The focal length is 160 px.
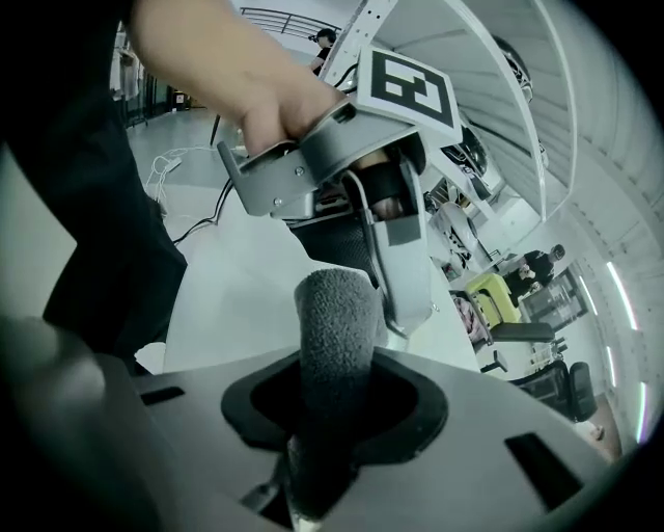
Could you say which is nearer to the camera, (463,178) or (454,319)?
(454,319)

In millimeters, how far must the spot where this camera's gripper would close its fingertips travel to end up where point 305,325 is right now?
57

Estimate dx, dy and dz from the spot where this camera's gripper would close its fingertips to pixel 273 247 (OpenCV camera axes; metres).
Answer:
(-0.097, -0.086, 0.151)

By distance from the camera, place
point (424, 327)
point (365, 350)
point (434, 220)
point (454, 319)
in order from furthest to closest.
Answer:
point (434, 220)
point (454, 319)
point (424, 327)
point (365, 350)

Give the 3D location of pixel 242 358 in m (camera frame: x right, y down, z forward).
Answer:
(-0.104, 0.105, 0.148)

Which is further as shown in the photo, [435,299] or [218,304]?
[435,299]

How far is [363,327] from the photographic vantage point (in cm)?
5.7

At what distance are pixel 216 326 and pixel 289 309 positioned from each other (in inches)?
3.83

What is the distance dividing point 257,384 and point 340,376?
1.17 inches

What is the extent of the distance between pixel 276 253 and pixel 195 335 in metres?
0.168

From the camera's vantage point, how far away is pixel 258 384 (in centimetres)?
4.5

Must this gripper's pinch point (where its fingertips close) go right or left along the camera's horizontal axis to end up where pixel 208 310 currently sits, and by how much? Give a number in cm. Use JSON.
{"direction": "left", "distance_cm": 15.0}

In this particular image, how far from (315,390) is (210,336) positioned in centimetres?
17.4

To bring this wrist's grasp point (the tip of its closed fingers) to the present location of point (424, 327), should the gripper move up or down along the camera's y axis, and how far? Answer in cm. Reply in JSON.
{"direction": "down", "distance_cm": 7.6}

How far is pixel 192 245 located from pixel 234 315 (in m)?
0.138

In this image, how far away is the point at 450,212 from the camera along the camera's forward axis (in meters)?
0.968

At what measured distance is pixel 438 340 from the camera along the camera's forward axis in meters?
0.287

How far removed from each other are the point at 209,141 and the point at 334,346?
2.512m

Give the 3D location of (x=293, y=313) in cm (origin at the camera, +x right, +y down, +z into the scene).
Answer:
(-5.7, 6.4, 20.8)

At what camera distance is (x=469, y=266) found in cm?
103.4

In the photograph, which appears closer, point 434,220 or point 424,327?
point 424,327

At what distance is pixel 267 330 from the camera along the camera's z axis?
18.0 cm

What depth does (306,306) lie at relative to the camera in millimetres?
62

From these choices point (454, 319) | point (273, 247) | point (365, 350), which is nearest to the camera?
point (365, 350)

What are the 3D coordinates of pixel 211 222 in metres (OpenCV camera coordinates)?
(-0.221, -0.079, 0.234)

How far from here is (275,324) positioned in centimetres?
18.9

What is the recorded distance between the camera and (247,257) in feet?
0.744
